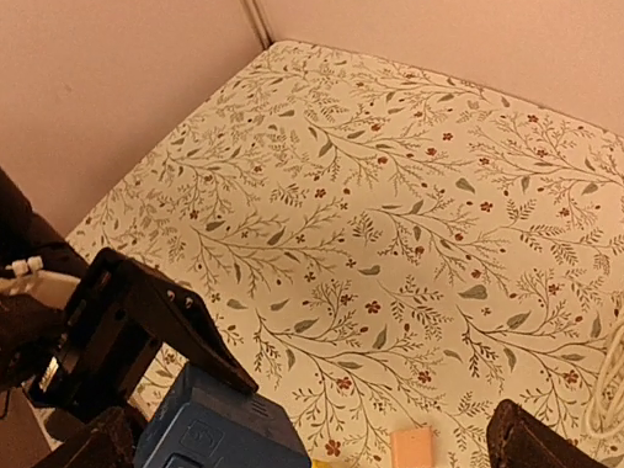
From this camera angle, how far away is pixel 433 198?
21.58 inches

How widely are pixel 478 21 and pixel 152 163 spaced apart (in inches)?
25.07

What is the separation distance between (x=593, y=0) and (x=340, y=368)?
557 mm

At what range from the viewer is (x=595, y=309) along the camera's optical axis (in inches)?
15.81

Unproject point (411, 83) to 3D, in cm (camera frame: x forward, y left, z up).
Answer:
(69.5, -17.7, 26.4)

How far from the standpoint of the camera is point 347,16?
2.380ft

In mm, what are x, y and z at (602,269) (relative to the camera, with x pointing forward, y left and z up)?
(423, -350, -45)

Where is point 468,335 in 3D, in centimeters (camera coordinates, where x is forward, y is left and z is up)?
(43.5, -17.3, -11.3)

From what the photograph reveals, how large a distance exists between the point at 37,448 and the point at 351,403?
1.550ft

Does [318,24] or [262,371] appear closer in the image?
[262,371]

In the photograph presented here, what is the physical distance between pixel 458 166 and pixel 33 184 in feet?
2.408

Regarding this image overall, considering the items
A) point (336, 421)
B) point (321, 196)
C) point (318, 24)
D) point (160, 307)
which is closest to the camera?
point (160, 307)

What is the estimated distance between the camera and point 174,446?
14.0 cm

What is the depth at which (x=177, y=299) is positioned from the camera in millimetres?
212

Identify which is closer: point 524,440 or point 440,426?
point 524,440

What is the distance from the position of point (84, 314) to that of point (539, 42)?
0.633 metres

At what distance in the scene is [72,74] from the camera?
63.7cm

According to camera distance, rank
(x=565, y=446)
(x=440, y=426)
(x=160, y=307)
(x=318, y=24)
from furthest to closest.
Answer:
(x=318, y=24)
(x=440, y=426)
(x=160, y=307)
(x=565, y=446)

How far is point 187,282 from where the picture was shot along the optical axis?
58.3cm

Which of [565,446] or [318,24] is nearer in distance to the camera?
[565,446]

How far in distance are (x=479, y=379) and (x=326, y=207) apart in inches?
12.18

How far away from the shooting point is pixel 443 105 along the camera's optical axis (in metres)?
0.643

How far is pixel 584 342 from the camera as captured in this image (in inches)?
15.22
